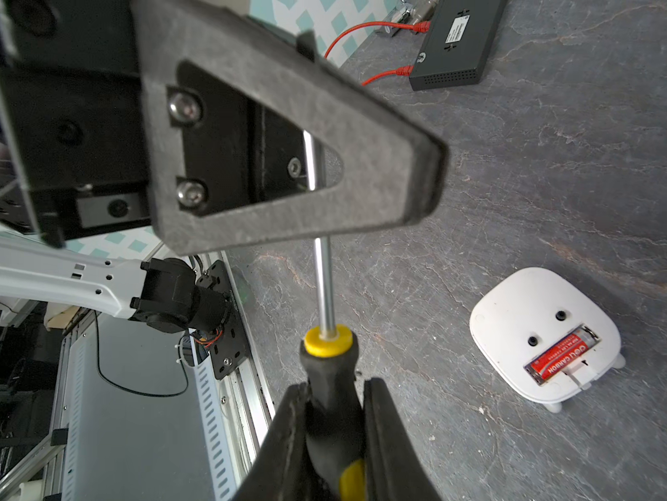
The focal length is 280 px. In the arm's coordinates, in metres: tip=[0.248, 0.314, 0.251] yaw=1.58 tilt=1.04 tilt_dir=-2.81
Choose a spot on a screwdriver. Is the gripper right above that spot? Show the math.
Screwdriver: at (327, 341)
Where the gripper would land: (451, 409)
Error right in the image: about 0.009 m (as if seen from straight overhead; perspective puts the point's pixel left of the landing spot)
Error up in the image: about 0.015 m
Image right, in the arm's axes = (cos(yaw), sin(yaw)) = (cos(1.58), sin(1.58)) = (-0.009, 1.000)
Image up, in the arm's axes = (-sin(yaw), cos(yaw)) = (-1.000, -0.009)
Move = error right * image right + error up * image up = 0.009 * (-0.009, 1.000) + 0.015 * (-1.000, -0.009) = (-0.015, 0.009) m
New position = tip + move = (0.248, 0.314) + (-0.015, 0.009) = (0.233, 0.323) m
Length of the move = sqrt((-0.015)^2 + 0.009^2) = 0.017 m
Lined up (within 0.02 m)? 0.017 < 0.02, so yes
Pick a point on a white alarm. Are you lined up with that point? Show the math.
White alarm: at (544, 337)
Where the gripper would land: (451, 409)
Error right in the image: about 0.088 m
Error up in the image: about 0.048 m
Image right, in the arm's axes = (cos(yaw), sin(yaw)) = (cos(1.58), sin(1.58)) = (-0.009, 1.000)
Image up, in the arm's axes = (-sin(yaw), cos(yaw)) = (-1.000, -0.009)
Move = error right * image right + error up * image up = 0.088 * (-0.009, 1.000) + 0.048 * (-1.000, -0.009) = (-0.049, 0.088) m
New position = tip + move = (0.248, 0.314) + (-0.049, 0.088) = (0.199, 0.402) m
Length of the move = sqrt((-0.049)^2 + 0.088^2) = 0.101 m
Lined up (within 0.02 m)? 0.101 >= 0.02, so no
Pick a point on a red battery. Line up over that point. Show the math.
Red battery: at (562, 357)
Where the gripper would land: (451, 409)
Error right in the image: about 0.096 m
Error up in the image: about 0.034 m
Image right, in the arm's axes = (cos(yaw), sin(yaw)) = (cos(1.58), sin(1.58)) = (-0.009, 1.000)
Image up, in the arm's axes = (-sin(yaw), cos(yaw)) = (-1.000, -0.009)
Move = error right * image right + error up * image up = 0.096 * (-0.009, 1.000) + 0.034 * (-1.000, -0.009) = (-0.035, 0.096) m
New position = tip + move = (0.248, 0.314) + (-0.035, 0.096) = (0.213, 0.410) m
Length of the move = sqrt((-0.035)^2 + 0.096^2) = 0.102 m
Lined up before the move (within 0.02 m)? 0.102 >= 0.02, so no
